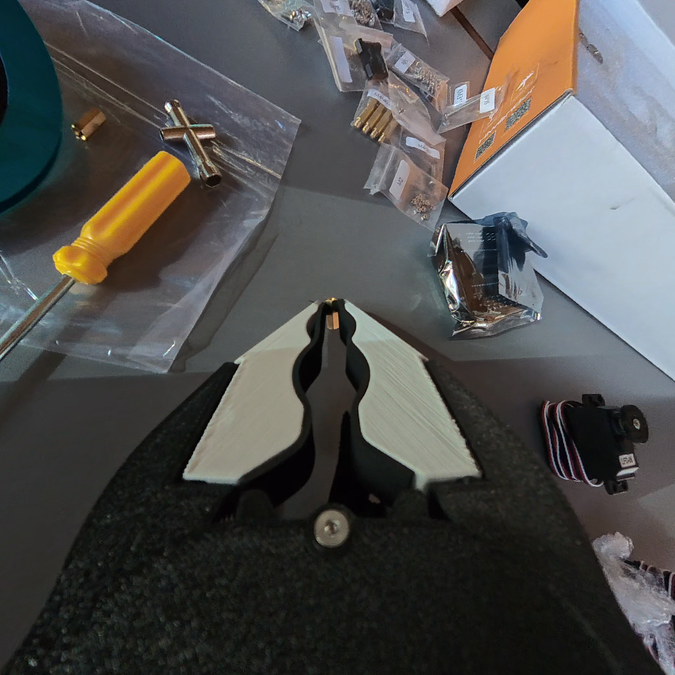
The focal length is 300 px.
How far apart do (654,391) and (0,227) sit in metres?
0.46

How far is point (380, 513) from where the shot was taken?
14.9cm

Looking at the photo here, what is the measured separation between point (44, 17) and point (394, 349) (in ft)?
0.75

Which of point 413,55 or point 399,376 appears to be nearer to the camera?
point 399,376

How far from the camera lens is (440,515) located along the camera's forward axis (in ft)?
0.19

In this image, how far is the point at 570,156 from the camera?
0.581 feet

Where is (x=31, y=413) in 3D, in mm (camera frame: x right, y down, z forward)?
(-109, 27, 108)

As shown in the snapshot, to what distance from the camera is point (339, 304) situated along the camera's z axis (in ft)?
0.43

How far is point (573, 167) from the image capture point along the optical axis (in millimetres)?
182

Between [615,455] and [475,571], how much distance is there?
186mm

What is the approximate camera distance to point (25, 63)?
115mm

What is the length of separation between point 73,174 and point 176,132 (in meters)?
0.05

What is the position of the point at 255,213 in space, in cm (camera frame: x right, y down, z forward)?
(-4.5, -6.8, 16.4)

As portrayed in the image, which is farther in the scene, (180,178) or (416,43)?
(416,43)

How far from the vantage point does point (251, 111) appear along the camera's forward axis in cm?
17.9

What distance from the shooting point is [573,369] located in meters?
0.24

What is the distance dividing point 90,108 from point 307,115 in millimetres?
118

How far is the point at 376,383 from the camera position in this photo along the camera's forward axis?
0.09 meters

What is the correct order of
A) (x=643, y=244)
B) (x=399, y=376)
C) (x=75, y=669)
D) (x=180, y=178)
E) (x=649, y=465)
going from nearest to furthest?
(x=75, y=669), (x=399, y=376), (x=180, y=178), (x=643, y=244), (x=649, y=465)

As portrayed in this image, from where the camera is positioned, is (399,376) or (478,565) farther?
(399,376)

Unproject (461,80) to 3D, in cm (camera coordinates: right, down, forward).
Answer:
(11.9, -24.6, 28.8)

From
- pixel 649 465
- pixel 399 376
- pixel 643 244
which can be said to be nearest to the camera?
pixel 399 376

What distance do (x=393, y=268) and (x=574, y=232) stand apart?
13.6cm
